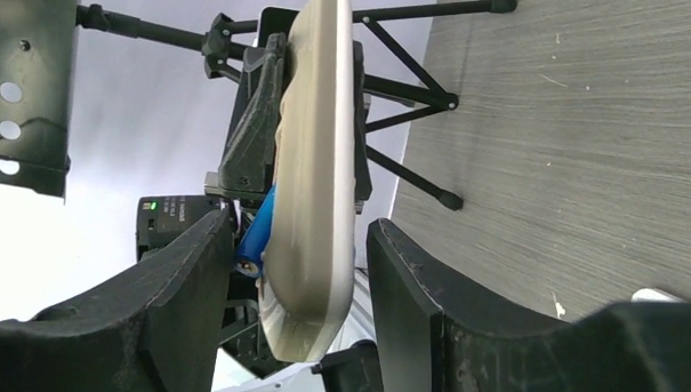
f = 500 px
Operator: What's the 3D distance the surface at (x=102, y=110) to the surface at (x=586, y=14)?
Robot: approx 57.0 centimetres
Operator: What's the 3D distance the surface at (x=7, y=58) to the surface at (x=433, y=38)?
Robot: approx 51.2 centimetres
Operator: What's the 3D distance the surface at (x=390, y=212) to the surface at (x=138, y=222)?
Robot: approx 48.1 centimetres
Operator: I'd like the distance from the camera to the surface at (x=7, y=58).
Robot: Somewhere near 45.3 centimetres.
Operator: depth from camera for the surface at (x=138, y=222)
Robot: The depth is 29.5 centimetres.
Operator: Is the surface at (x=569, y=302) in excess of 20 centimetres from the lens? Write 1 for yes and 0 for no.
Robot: 1
